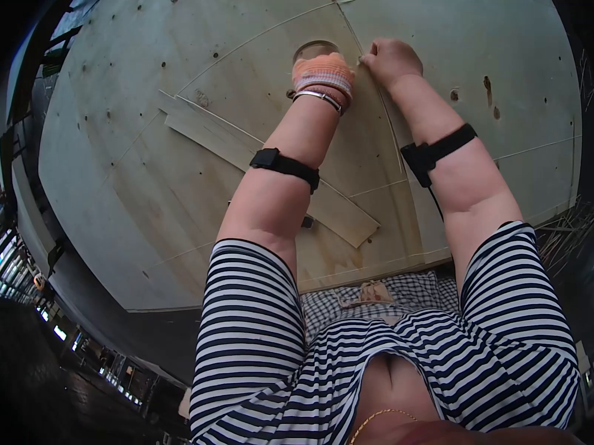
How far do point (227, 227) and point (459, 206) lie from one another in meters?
0.264

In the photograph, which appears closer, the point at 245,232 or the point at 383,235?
the point at 245,232

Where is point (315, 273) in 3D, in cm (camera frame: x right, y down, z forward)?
(5.0, 13.8, 61.4)

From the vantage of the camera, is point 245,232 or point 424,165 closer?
point 245,232

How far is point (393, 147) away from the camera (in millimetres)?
392

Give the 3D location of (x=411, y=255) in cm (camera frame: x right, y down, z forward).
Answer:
(28.4, 8.1, 51.5)

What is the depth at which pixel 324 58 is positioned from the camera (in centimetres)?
28.0

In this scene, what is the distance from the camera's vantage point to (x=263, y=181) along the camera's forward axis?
242 millimetres

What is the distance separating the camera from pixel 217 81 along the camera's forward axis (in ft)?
1.244

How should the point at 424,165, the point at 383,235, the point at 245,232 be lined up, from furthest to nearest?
1. the point at 383,235
2. the point at 424,165
3. the point at 245,232

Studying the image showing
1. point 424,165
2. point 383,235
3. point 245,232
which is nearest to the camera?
point 245,232

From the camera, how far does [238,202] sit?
24.8 cm

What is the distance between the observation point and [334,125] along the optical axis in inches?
10.85

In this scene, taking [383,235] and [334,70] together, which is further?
[383,235]

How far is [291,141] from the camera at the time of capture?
248 mm

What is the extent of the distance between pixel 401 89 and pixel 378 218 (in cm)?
29.6

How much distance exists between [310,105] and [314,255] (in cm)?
39.7

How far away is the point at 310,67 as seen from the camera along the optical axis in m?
0.274

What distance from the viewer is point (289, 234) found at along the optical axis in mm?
269

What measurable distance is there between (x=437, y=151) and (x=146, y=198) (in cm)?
73.8

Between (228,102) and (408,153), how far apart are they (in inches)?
13.89

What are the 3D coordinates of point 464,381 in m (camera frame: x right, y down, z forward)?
(0.137, 0.136, 0.117)

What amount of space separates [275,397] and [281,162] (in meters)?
0.233
